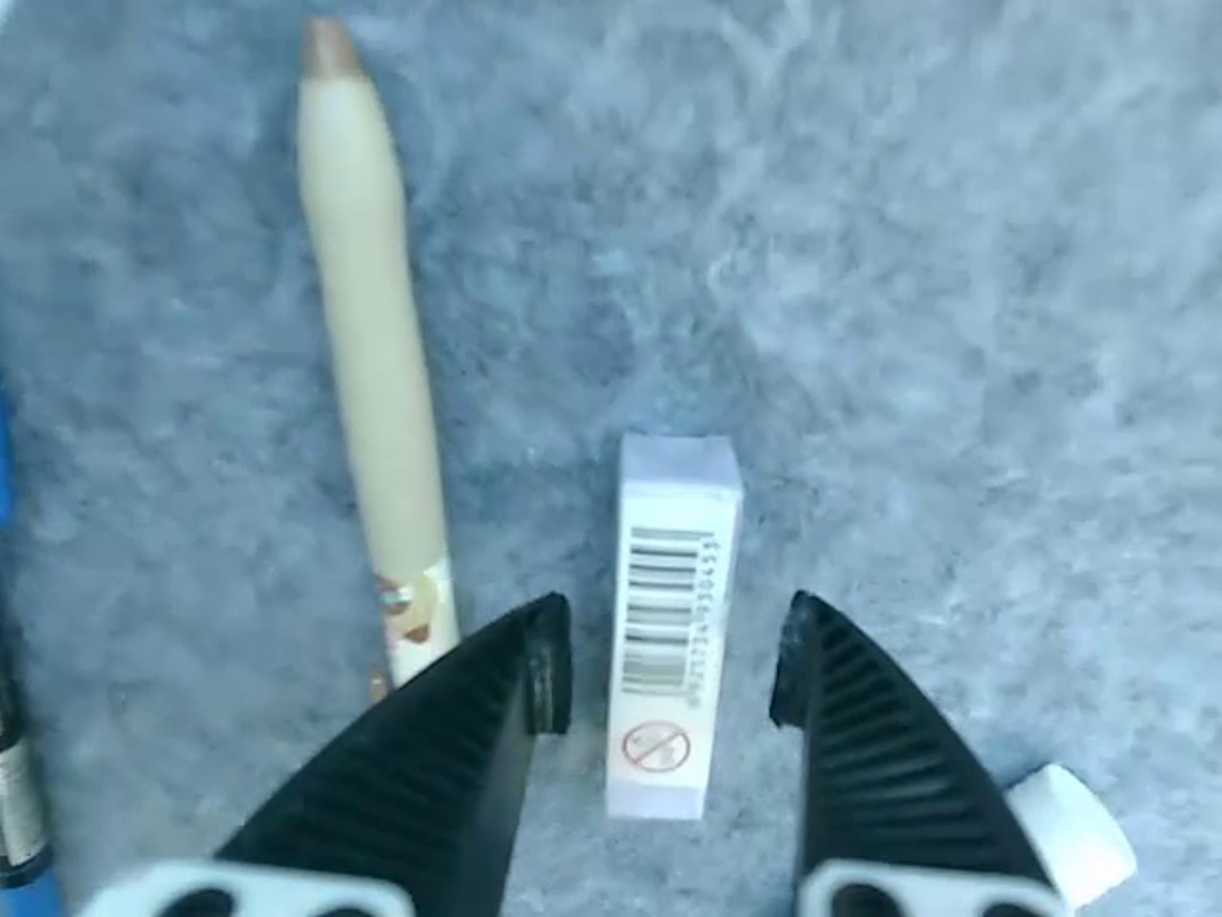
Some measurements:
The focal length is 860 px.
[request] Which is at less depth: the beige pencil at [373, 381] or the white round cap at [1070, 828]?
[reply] The beige pencil.
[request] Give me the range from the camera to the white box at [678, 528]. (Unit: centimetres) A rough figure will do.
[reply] Roughly 11 centimetres.
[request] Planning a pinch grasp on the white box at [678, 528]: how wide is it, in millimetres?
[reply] Roughly 15 millimetres.
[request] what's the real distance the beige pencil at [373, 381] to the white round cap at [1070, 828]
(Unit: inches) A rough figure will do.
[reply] Roughly 5 inches.
